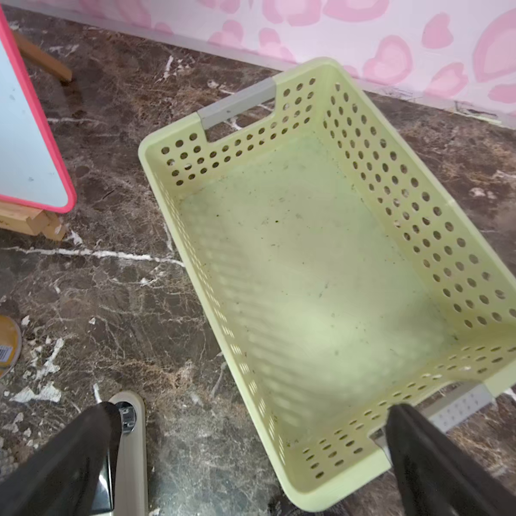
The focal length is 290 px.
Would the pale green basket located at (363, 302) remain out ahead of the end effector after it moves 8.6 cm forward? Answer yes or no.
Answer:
yes
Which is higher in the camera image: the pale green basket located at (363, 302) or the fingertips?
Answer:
the pale green basket located at (363, 302)
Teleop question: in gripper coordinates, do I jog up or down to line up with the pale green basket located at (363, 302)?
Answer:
down
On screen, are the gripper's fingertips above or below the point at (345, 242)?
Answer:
below
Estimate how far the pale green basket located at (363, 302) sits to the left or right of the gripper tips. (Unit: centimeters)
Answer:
11.8 cm to the right
